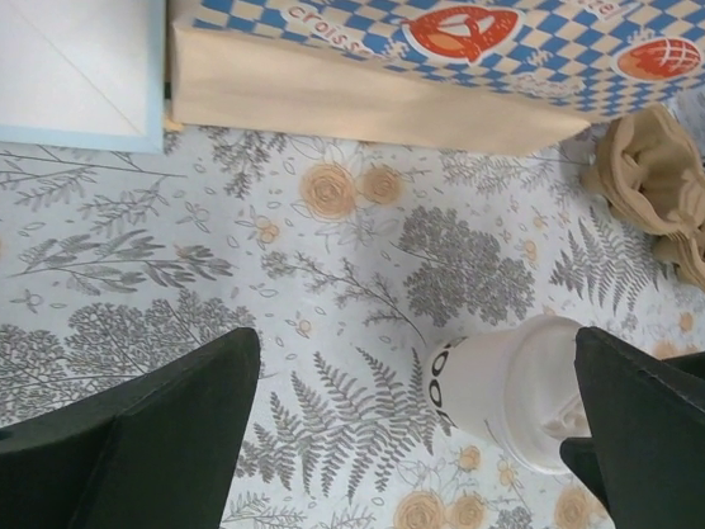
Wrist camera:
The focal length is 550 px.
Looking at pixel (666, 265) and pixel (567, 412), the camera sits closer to pixel (567, 412).
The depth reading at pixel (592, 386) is 5.0 inches.
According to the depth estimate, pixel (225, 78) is 11.7 inches from the camera.
